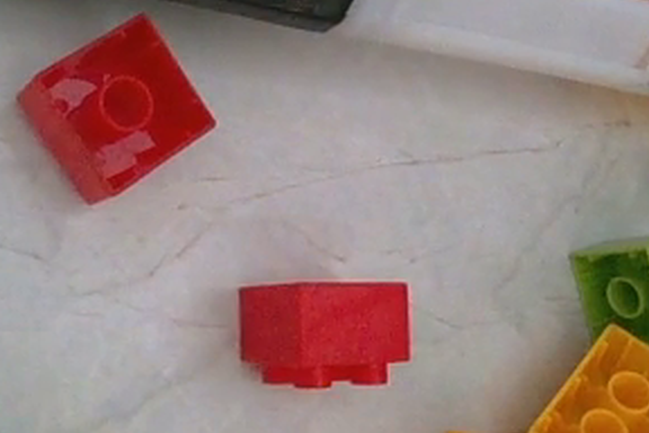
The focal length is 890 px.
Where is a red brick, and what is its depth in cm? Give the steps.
Position in the image: (325, 332)
Edges: (239, 336), (411, 336)
Size in the image = 411 - 239 = 172 px
True size ~ 4.3 cm
Distance = focal length * true size / size in the image = 890 * 4.3 / 172 = 22.2 cm
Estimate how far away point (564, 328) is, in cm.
28.2
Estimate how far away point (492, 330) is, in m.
0.268
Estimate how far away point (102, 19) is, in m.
0.226
